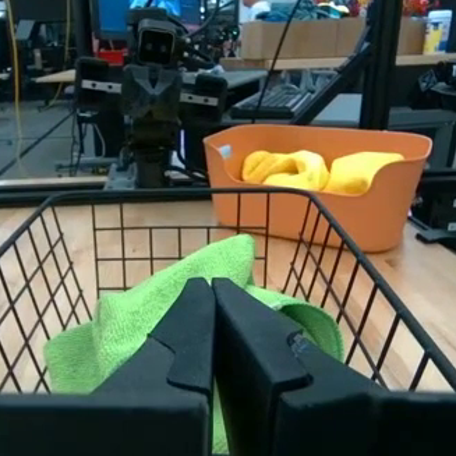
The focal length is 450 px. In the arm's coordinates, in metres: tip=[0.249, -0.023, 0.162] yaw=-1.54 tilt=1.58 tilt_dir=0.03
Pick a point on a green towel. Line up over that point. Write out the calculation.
Green towel: pixel (140, 310)
Spot straight below the gripper: below the image
Error right in the image ≈ -0.031 m
Error up in the image ≈ 0.138 m
Image right, in the arm's axes = (cos(yaw), sin(yaw)) = (cos(-1.54), sin(-1.54)) = (0.031, -1.000)
Image up, in the arm's axes = (-sin(yaw), cos(yaw)) = (1.000, 0.031)
Move = error right × image right + error up × image up = -0.031 × (0.031, -1.000) + 0.138 × (1.000, 0.031) = (0.137, 0.035) m
Goal = tip + move = (0.249, -0.023) + (0.137, 0.035) = (0.386, 0.012) m
Length of the move = √(0.137² + 0.035²) = 0.141 m
Lined up already (within 0.02 m)? 0.141 ≥ 0.02, so no
